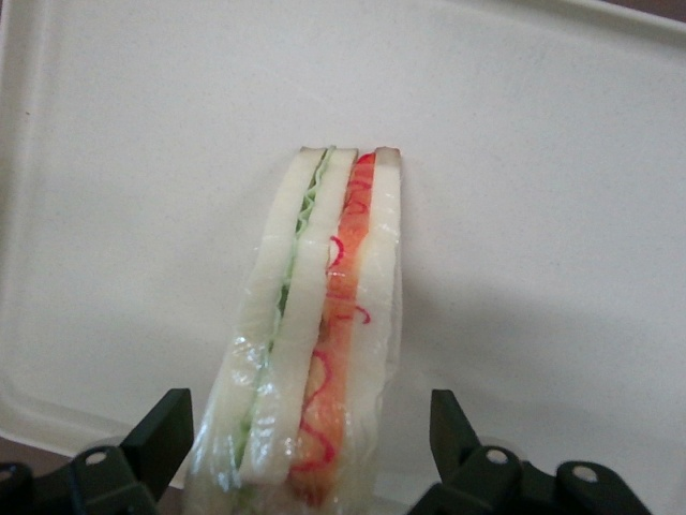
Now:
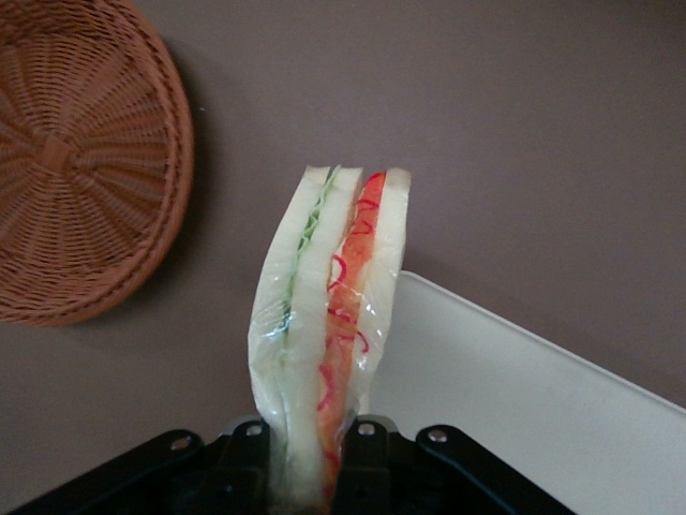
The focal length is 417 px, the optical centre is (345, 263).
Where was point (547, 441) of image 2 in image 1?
[437, 176]
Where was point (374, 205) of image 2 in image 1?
moved
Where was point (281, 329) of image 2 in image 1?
moved
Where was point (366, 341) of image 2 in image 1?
moved
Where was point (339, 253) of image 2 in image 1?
moved
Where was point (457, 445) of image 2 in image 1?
on the gripper
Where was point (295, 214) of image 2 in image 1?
moved
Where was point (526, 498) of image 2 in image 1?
on the gripper
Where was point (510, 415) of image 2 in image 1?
[358, 141]
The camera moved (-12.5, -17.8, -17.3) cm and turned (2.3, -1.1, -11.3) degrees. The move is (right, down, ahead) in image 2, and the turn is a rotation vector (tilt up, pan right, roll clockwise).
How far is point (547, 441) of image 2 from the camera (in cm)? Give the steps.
In image 1: (437, 176)
Lens distortion: small
With the camera's turn undone = (437, 176) rotated by (-2.3, 1.1, 11.3) degrees = (458, 213)
Parallax in y = 213 − 441 = -228 px
Pixels from centre = 213 − 263 = -50 px
Depth = (focal length × move down − pixels from centre × move ahead) / parallax = (417 × (-17.8) − (-50) × (-17.3)) / (-228) = (-7422.6 − 865) / (-228) = -8287.6 / (-228) = 36.3 cm
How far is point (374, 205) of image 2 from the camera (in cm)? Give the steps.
In image 1: it moved, so can't triangulate
Depth ≈ 16.7 cm
